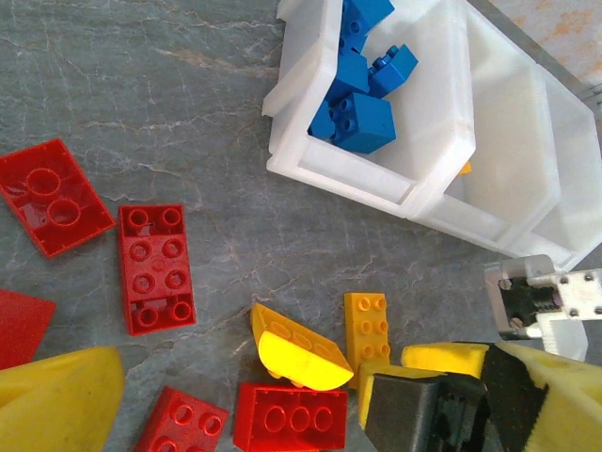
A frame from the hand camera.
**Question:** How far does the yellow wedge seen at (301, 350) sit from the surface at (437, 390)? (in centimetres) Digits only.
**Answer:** 7.1

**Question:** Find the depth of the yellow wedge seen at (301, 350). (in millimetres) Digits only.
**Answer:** 198

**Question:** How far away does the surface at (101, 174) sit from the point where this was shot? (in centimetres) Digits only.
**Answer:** 19.8

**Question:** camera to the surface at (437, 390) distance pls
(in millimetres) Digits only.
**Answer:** 182

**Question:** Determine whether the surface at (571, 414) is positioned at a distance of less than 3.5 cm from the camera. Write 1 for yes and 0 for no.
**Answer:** 0

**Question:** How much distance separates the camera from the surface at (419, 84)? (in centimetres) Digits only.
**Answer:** 29.1

